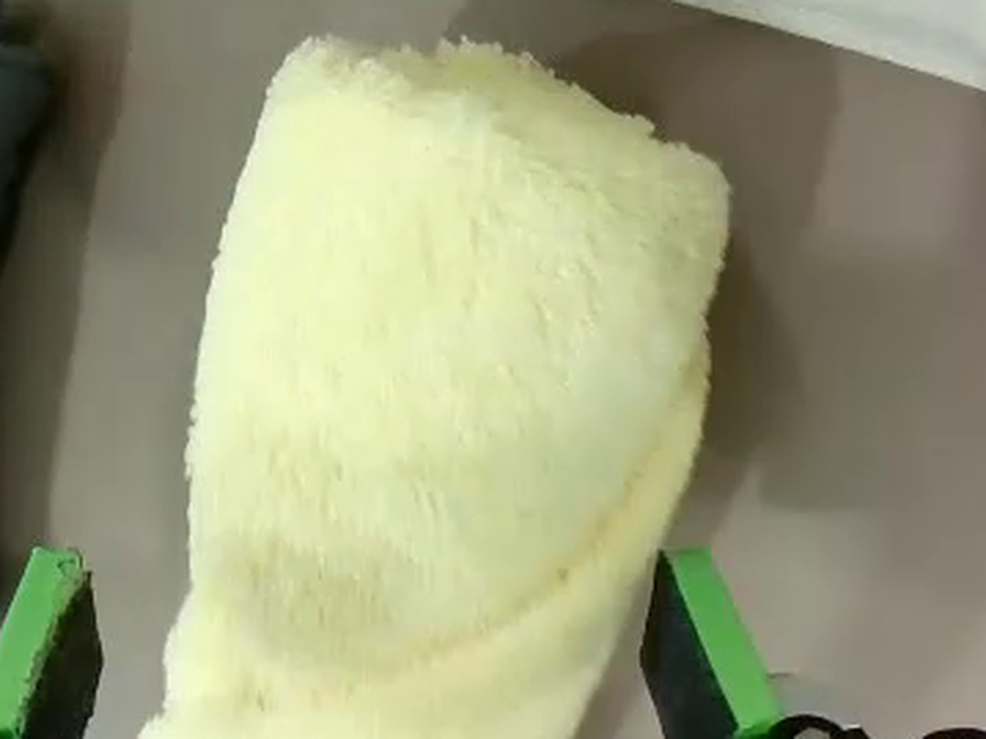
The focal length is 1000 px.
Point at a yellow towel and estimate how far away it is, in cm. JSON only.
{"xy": [454, 355], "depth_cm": 12.8}
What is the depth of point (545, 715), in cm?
14.8
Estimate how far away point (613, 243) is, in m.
0.13
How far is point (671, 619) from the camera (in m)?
0.13
